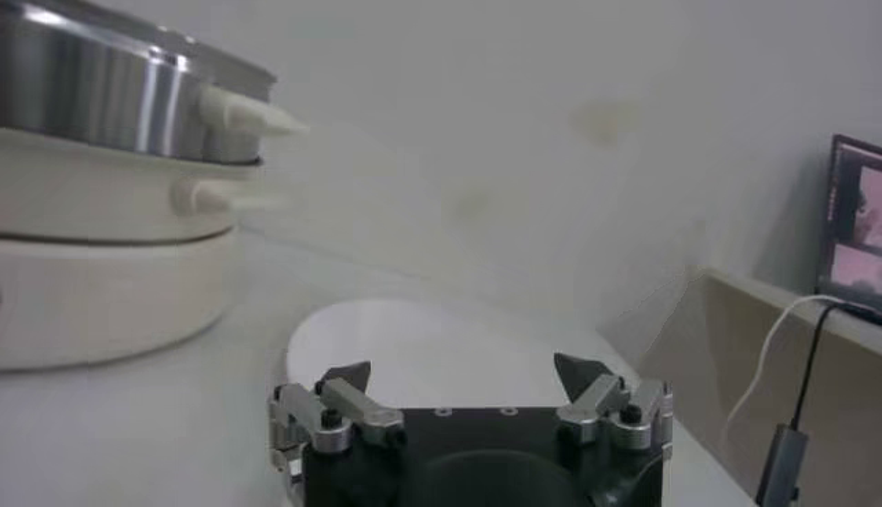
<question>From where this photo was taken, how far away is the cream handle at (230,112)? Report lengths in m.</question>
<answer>About 0.295m.</answer>
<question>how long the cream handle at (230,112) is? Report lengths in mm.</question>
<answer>About 79mm, I think.</answer>
